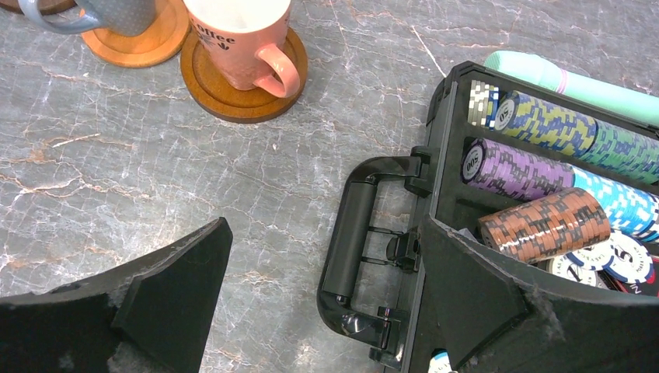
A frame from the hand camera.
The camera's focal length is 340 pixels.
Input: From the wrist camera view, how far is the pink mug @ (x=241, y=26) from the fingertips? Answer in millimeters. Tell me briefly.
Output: Measured at the fingertips, my distance to the pink mug @ (x=241, y=26) is 137 mm.
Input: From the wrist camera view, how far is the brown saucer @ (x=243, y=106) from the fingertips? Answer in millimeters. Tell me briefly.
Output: Measured at the fingertips, my distance to the brown saucer @ (x=243, y=106) is 174 mm.
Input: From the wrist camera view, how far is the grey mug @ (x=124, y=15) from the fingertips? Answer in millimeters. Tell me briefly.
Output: Measured at the fingertips, my distance to the grey mug @ (x=124, y=15) is 249 mm.
